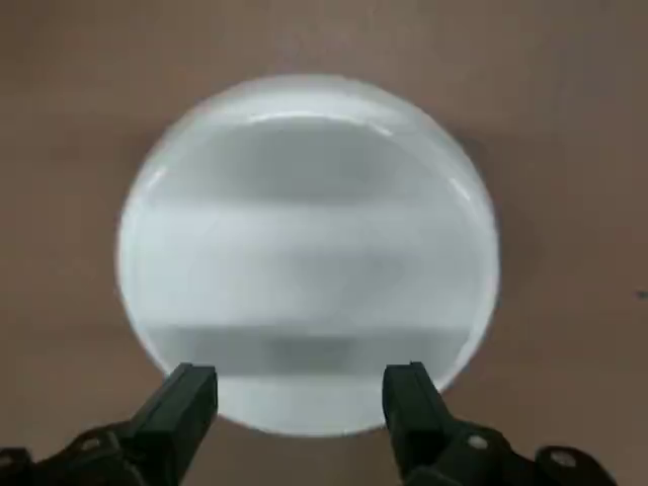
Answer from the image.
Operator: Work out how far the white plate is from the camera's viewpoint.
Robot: Approximately 16 cm.
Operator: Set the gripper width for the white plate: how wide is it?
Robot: Approximately 16 cm.
